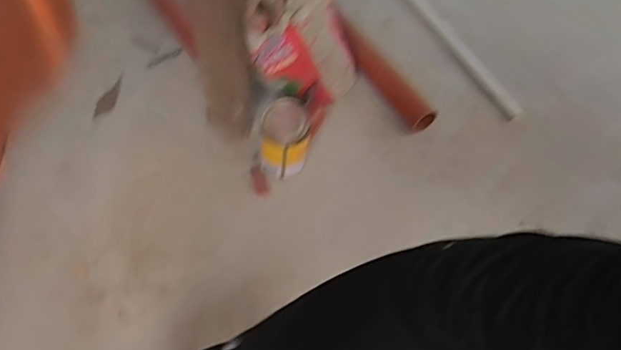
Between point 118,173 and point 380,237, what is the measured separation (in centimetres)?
45.5

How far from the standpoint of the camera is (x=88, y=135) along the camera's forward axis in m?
0.827

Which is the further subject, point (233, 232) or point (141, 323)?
point (233, 232)

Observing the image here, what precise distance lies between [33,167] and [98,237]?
0.170 metres

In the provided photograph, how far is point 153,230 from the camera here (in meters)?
0.758

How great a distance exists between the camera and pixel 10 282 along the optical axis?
701mm

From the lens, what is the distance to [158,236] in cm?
75.3

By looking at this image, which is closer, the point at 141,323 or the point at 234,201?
the point at 141,323

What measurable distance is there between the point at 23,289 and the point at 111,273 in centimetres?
12.7

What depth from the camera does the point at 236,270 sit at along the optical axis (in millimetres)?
741

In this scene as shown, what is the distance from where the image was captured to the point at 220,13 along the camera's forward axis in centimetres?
63.4

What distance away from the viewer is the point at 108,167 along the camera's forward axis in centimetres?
80.4

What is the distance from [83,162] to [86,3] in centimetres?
46.8

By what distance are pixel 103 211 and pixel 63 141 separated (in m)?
0.149

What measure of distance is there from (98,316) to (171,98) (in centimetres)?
40.6

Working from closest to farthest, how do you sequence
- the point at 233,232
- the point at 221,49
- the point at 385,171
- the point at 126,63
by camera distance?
the point at 221,49 < the point at 233,232 < the point at 385,171 < the point at 126,63

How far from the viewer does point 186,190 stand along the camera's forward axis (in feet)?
2.588

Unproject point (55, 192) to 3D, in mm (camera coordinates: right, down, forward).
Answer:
(-424, 29, 776)

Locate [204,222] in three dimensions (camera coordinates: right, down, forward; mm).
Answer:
(-172, 77, 769)

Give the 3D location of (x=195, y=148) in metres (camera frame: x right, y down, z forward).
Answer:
(-0.202, -0.047, 0.827)

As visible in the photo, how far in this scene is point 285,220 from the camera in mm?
799

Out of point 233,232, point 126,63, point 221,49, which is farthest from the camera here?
point 126,63

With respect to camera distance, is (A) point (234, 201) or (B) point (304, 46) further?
(A) point (234, 201)
